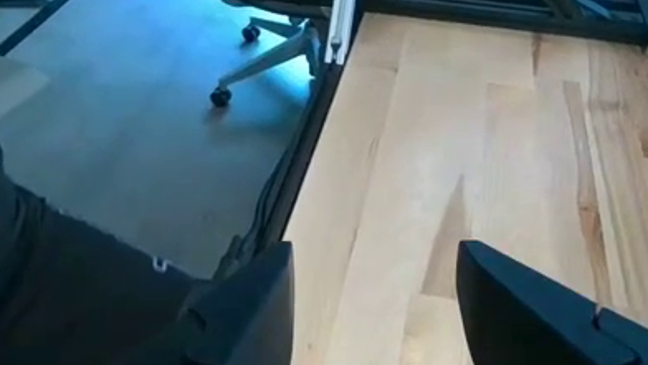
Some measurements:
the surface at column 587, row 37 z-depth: 22.2 in
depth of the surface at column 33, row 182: 61.5 in
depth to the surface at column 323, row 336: 13.3 in
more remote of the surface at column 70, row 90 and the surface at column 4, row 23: the surface at column 4, row 23
